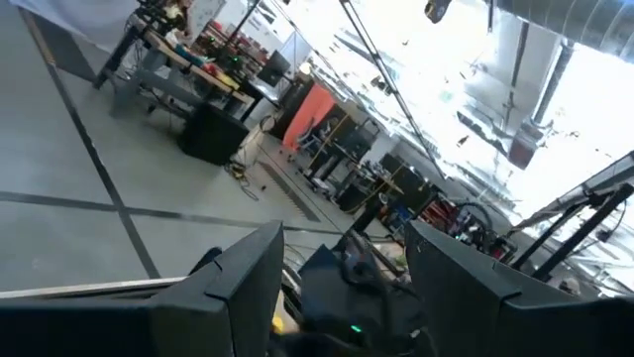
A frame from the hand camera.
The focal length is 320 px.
- Is it the case that point (504,165) is closer to the camera than point (129,47)? True or false?
- False
- From this vantage point, how far off is point (240,172) (m)?
- Around 4.03m
- If you stretched a string from point (129,47) straight to point (240,172), how long would it be (m)?
- Around 1.76m
- Now find how far point (504,165) is from point (317,175). Give it in m.
- Around 2.89m
- Given 1m, is point (153,59) nearer the camera than that? True or false?
- False
- How far is point (317,175) from where the picture was taken (m)?
- Around 5.56m
- How far back from the lens is point (231,77) (m)?
- Around 3.66m
